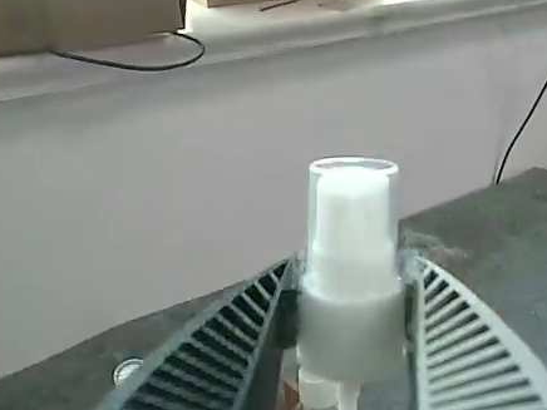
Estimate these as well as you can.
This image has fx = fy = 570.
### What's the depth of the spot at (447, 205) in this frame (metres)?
The depth is 0.656 m.

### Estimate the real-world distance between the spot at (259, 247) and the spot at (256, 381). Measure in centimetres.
They're about 45.9 cm apart.

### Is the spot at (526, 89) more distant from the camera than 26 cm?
yes

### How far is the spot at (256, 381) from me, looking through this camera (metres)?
Roughly 0.100 m from the viewpoint.

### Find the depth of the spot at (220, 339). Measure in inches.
Close to 4.1 in.

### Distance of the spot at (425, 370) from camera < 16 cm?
yes

